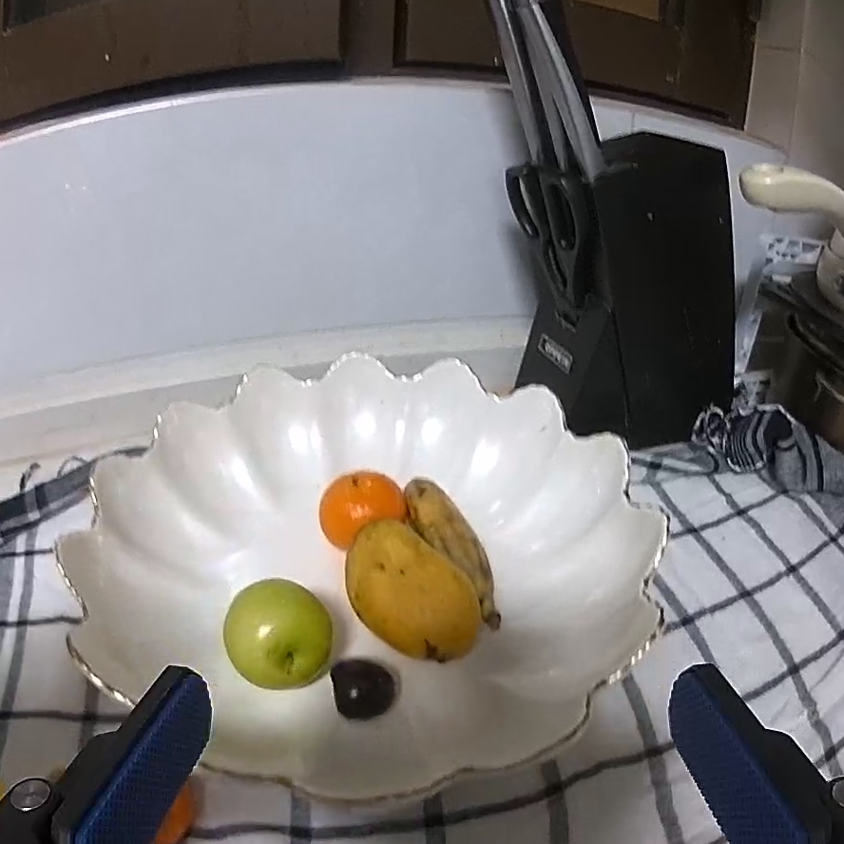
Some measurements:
| the green apple breadth | 5 centimeters |
| measured distance the white scalloped ceramic bowl at pixel (260, 438) to the green apple at pixel (276, 634) | 15 centimeters |
| the white scalloped ceramic bowl z-depth | 35 centimeters |
| the green apple range from camera | 24 centimeters |
